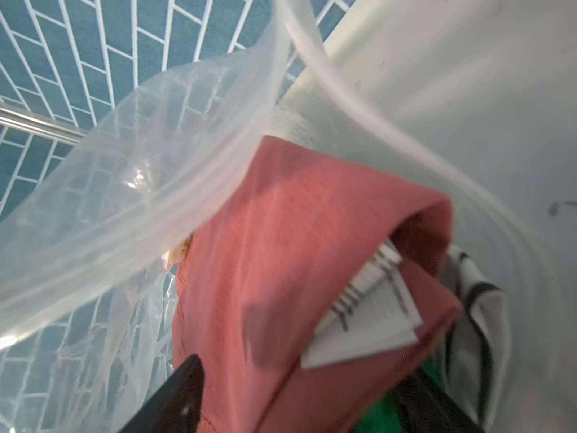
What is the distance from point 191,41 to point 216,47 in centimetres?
3.5

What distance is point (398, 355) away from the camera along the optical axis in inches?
2.53

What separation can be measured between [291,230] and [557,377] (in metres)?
0.107

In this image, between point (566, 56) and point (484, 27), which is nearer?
point (566, 56)

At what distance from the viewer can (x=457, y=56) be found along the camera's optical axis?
14.6 cm

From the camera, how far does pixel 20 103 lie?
53.5 cm

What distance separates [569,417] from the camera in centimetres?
7.9

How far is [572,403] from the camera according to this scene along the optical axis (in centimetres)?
7.9

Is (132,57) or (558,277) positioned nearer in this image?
(558,277)

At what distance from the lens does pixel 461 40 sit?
0.478 feet

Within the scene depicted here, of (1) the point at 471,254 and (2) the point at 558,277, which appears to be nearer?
(2) the point at 558,277

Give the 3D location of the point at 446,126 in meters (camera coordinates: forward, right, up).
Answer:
(0.141, 0.093, 0.049)

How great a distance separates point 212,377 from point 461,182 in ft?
0.508

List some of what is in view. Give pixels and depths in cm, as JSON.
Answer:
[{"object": "paper label", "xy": [369, 319], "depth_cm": 6.9}]

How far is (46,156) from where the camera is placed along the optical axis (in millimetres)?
578

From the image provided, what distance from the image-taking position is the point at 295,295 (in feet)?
0.268

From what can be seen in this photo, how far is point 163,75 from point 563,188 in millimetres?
487

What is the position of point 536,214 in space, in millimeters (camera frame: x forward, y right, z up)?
(99, 103, 1)
